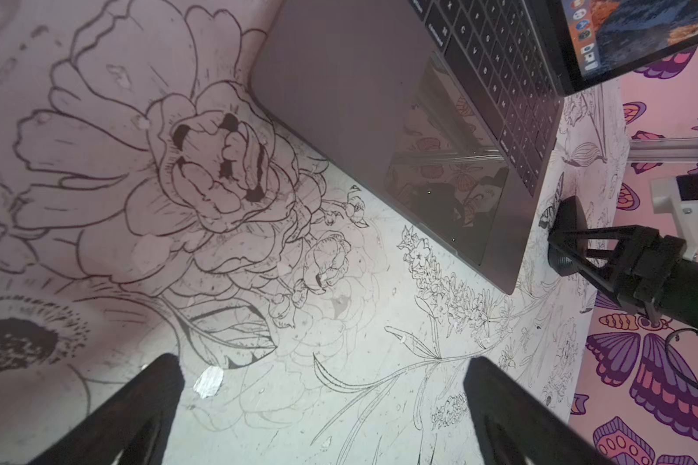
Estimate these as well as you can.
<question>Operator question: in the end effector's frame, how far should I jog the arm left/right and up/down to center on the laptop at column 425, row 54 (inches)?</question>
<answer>2.3 right, 3.3 up</answer>
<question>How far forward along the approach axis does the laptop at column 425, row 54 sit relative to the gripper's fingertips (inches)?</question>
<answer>5.0</answer>
